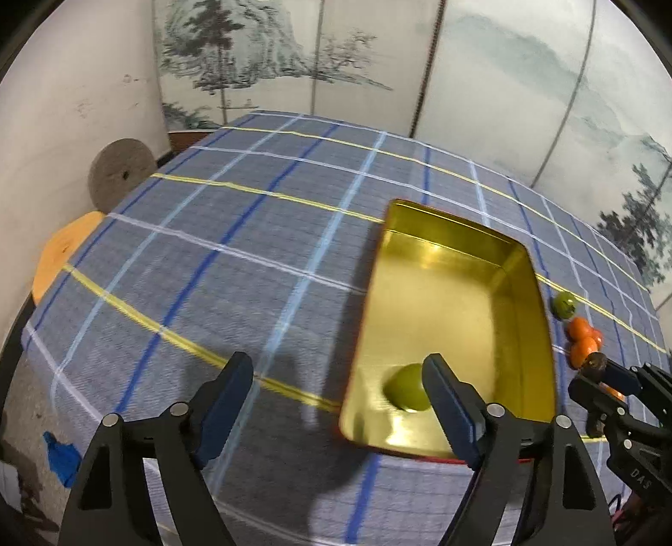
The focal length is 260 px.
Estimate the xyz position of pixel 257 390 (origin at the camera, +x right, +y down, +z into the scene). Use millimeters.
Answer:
(-60, 89, 178)

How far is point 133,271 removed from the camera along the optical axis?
23.1cm

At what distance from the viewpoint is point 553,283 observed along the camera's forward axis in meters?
0.289

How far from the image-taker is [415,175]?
41.0 centimetres

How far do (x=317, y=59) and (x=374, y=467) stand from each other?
4.027ft

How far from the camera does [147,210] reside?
0.972 ft

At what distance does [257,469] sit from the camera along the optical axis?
0.459 feet

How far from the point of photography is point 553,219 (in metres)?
0.418

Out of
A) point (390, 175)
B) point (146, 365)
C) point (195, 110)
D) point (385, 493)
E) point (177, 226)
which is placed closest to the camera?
point (385, 493)

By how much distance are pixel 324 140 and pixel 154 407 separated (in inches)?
19.38

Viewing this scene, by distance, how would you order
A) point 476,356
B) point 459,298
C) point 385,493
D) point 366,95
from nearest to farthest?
1. point 385,493
2. point 476,356
3. point 459,298
4. point 366,95

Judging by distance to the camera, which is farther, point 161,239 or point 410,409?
point 161,239

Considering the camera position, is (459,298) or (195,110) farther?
(195,110)

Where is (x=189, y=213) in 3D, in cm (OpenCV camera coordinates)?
(-19.0, -7.9, 29.7)

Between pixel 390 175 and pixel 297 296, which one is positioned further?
pixel 390 175

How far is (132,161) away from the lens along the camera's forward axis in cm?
104.4

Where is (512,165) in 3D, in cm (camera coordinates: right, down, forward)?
(63.0, -39.2, 72.8)

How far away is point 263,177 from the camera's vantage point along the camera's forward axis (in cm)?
35.6

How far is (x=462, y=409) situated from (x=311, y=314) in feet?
0.551

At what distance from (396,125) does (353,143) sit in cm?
48.2

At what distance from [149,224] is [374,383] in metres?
0.328

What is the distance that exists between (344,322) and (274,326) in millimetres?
60

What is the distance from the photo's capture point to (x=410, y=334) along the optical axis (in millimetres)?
221
